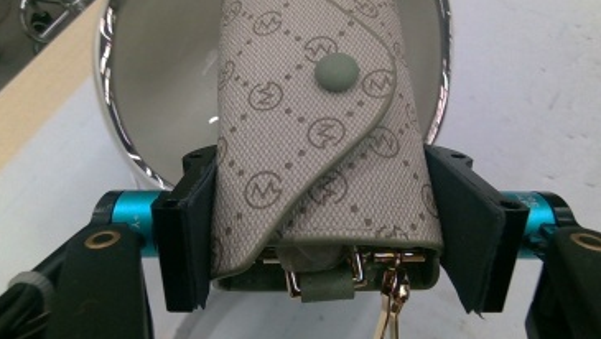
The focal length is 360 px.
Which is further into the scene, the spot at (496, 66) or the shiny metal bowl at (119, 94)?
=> the spot at (496, 66)
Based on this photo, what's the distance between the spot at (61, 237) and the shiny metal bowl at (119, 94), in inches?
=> 5.0 in
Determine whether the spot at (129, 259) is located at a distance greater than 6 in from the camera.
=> no
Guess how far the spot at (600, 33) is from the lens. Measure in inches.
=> 8.9 in
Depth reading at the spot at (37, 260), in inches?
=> 7.6 in
